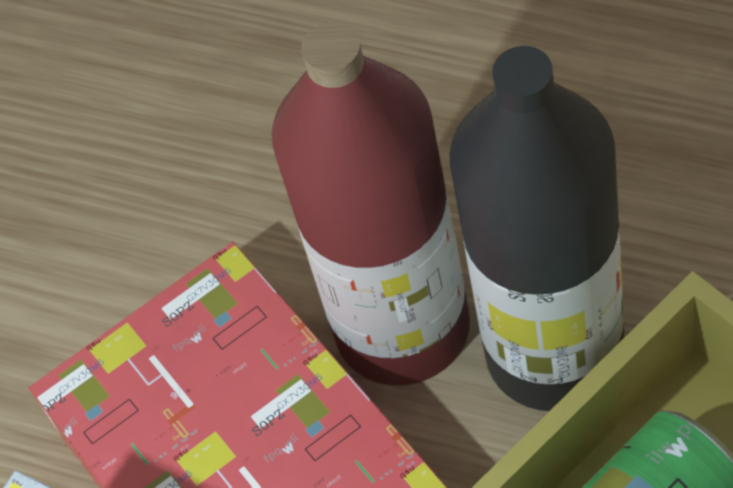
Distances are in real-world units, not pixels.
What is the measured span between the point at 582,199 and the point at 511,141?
0.175 ft

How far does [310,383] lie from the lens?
4.035 feet

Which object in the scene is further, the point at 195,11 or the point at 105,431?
the point at 195,11

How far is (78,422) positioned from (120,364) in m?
0.044

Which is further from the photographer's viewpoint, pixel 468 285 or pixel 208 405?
pixel 468 285

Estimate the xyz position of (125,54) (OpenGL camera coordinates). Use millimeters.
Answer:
(-170, 134, -1442)

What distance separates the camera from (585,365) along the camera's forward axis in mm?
1219

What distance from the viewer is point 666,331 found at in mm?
1211

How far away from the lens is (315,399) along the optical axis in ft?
4.017

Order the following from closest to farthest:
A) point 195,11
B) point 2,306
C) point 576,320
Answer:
1. point 576,320
2. point 2,306
3. point 195,11

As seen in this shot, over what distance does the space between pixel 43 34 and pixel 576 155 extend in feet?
1.774

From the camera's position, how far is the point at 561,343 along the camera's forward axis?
1185mm

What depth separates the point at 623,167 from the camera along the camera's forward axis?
134.4cm

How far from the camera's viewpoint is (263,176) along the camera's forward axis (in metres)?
1.378

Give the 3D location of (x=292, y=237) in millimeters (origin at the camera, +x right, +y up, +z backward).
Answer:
(-49, 4, -1351)

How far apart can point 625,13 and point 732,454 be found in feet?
1.209

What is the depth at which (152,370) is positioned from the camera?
49.15 inches
